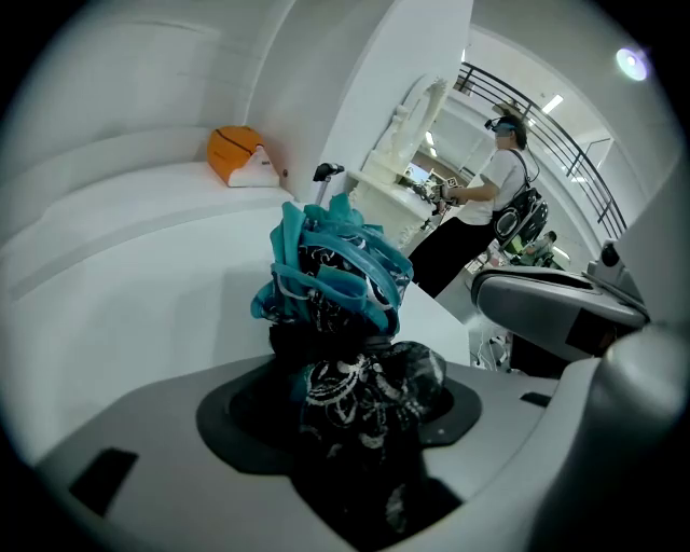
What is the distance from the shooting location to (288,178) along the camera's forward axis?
27.1 centimetres

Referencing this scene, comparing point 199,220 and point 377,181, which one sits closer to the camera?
point 199,220

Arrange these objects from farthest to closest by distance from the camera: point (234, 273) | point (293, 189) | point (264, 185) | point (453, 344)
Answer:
point (293, 189) → point (264, 185) → point (453, 344) → point (234, 273)

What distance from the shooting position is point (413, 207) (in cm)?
72.1

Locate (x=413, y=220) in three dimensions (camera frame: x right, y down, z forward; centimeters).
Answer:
(32.6, -26.7, 72.8)

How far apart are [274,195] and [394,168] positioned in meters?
0.907

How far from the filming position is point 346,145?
599 millimetres

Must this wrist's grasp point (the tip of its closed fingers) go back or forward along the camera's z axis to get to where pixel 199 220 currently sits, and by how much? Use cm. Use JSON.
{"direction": "forward", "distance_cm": 4.1}

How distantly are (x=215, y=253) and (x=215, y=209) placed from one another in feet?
0.266

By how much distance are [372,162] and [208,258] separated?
956 mm

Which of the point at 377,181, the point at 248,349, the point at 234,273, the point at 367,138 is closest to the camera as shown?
the point at 248,349

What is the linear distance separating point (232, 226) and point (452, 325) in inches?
12.78

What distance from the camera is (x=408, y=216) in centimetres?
73.5

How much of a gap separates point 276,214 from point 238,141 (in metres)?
0.152

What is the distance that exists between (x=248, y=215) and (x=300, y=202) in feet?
0.379

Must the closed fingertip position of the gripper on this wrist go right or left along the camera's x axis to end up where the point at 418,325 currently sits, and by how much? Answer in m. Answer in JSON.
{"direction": "right", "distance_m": 0.083}

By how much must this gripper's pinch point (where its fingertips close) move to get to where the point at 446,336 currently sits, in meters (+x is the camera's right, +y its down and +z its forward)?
(0.128, 0.028, 0.081)

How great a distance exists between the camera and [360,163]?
784 mm

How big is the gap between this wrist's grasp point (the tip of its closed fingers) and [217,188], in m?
0.282

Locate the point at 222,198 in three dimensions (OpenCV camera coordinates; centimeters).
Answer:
(-16.7, -10.5, 18.0)

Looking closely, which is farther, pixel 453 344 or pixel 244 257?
pixel 453 344

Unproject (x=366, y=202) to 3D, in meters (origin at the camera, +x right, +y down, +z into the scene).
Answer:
(0.110, -0.393, 0.819)

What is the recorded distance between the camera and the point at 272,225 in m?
0.202

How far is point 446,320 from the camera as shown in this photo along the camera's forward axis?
21.5 cm

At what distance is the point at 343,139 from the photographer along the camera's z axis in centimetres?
55.8

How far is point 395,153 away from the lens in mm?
888

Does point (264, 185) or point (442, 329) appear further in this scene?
point (264, 185)
